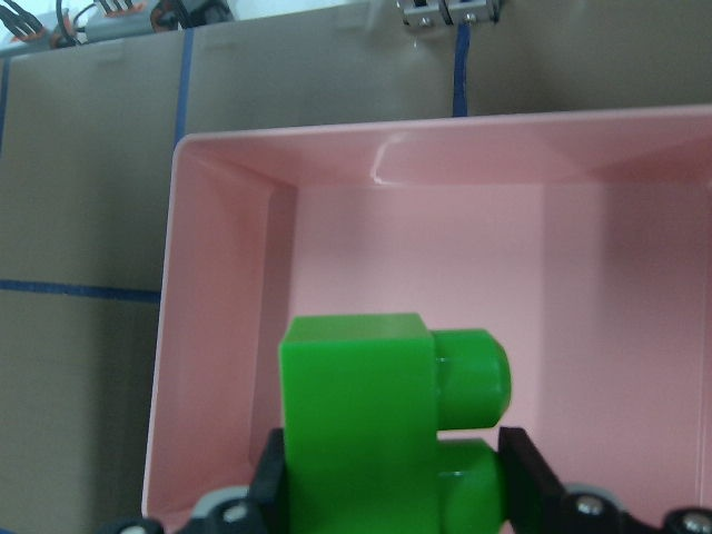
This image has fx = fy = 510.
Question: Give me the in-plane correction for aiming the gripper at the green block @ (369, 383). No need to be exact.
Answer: 9 millimetres left, then 33 millimetres up

